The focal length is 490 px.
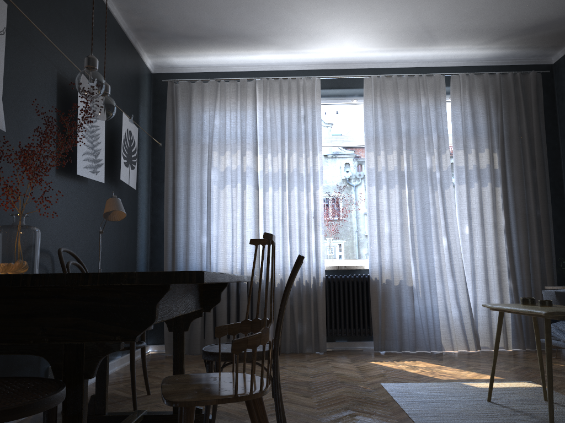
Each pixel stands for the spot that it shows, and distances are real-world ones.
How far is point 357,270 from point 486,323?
1325 mm

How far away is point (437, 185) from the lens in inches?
193

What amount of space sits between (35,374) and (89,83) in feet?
5.83

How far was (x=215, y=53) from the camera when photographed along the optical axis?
496 centimetres

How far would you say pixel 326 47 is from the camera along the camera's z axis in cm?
487

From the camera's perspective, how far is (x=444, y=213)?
15.8 feet

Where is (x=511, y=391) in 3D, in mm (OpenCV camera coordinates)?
(1397, 1050, 2981)

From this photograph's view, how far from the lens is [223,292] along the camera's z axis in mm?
4796

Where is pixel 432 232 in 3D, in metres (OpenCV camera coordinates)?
(1.47, 0.13, 4.82)

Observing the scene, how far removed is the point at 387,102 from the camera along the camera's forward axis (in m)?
5.00

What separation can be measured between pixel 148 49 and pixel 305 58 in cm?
159

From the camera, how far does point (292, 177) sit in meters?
4.91

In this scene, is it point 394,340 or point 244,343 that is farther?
point 394,340

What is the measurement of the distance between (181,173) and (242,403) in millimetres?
2786

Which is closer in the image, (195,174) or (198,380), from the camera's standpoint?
(198,380)

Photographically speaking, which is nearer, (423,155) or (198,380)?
(198,380)

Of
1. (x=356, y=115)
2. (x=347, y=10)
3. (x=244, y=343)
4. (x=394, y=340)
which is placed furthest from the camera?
(x=356, y=115)

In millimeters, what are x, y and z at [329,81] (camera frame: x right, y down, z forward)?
(505, -1480, 5236)

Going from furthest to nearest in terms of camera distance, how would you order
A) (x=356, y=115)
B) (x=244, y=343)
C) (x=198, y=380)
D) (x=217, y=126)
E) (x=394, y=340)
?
(x=356, y=115) → (x=217, y=126) → (x=394, y=340) → (x=198, y=380) → (x=244, y=343)

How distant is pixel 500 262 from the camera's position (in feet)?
15.6

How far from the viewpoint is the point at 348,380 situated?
3.41 m

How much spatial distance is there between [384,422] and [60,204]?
91.1 inches

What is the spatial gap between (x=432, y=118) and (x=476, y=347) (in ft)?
7.58
